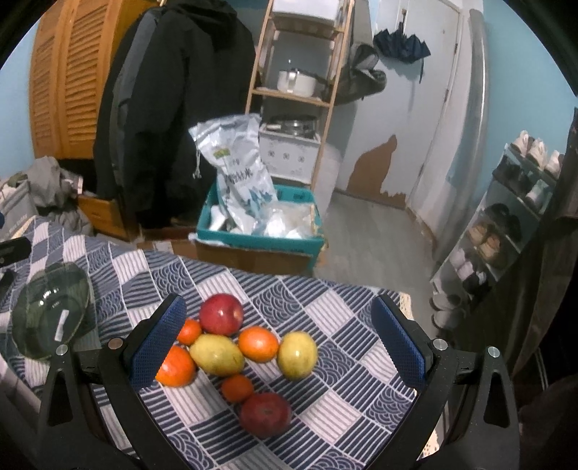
Query: Compute the depth of the teal crate at <260, 231> in camera coordinates. Spell it out.
Result: sixty-two centimetres
Query: Compute the depth of point <196, 348> in camera coordinates. Spell it out.
Result: twenty-six centimetres
Query: Compute the depth of point <356, 333> in camera coordinates. Spell it out.
Result: thirty-eight centimetres
Query: Compute the depth of point <427, 201> in camera coordinates. Spell it out.
Result: one hundred forty-seven centimetres
Query: Compute the depth of point <306, 160> in camera coordinates. Spell it out.
Result: seventy-six centimetres
Query: Compute the depth of point <374, 383> in camera coordinates. Spell it out.
Result: twenty-nine centimetres
Query: Give me the range from the camera to point <427, 139>. Spell it out.
Result: one hundred thirty-three centimetres
